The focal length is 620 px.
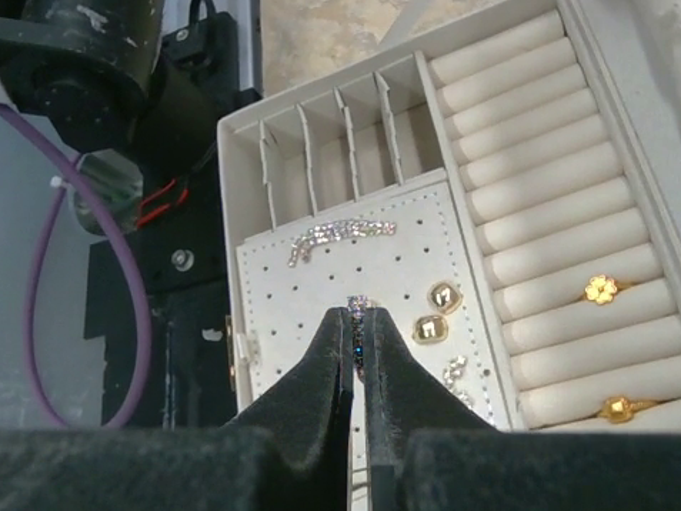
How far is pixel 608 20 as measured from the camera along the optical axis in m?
0.236

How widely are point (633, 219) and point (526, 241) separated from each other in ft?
0.127

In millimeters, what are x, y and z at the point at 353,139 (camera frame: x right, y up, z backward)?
(6, 52, -277)

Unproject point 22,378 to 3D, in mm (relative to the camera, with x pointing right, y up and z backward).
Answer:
(-206, -80, -407)

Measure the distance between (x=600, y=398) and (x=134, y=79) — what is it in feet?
0.801

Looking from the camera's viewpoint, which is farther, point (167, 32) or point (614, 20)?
point (167, 32)

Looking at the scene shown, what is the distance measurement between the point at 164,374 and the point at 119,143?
132 mm

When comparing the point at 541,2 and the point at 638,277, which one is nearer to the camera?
the point at 638,277

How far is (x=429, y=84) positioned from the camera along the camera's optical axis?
26.5cm

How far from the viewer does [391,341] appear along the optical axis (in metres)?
0.116

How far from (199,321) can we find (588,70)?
248 mm

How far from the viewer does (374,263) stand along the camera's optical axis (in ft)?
0.812

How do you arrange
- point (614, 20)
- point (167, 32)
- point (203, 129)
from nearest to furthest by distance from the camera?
point (614, 20) → point (203, 129) → point (167, 32)

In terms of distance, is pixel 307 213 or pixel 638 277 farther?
pixel 307 213

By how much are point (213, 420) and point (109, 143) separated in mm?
159

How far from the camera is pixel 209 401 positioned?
0.347 metres

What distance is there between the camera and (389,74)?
278 millimetres

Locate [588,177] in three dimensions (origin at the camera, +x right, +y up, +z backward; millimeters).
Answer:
(94, 30, -231)

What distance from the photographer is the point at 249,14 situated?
44.0cm

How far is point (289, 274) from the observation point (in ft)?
0.854

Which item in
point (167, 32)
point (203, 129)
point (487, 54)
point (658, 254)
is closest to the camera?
point (658, 254)

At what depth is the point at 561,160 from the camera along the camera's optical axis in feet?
0.778

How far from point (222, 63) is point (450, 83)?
20.6cm
